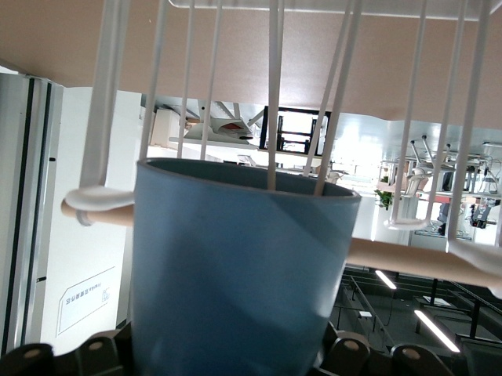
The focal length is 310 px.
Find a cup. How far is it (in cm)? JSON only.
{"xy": [235, 258], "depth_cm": 7.8}
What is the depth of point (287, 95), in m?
0.477
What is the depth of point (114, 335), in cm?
11.5
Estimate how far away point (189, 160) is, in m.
0.133
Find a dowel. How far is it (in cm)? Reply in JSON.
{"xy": [409, 259], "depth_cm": 14.2}
